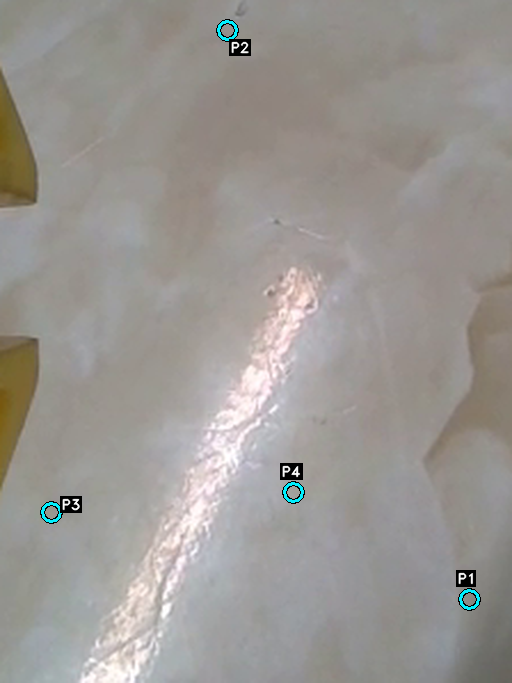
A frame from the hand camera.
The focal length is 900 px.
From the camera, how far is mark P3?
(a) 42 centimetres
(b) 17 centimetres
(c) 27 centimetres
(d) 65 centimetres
(b)
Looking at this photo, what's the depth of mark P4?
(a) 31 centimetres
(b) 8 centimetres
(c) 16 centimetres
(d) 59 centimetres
(c)
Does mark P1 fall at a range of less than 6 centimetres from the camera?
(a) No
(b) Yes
(a)
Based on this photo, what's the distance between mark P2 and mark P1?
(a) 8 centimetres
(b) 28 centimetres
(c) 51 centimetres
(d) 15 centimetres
(d)
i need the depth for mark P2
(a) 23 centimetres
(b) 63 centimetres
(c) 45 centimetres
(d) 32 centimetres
(a)
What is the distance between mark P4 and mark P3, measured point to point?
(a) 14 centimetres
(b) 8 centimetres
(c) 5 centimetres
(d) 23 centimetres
(c)
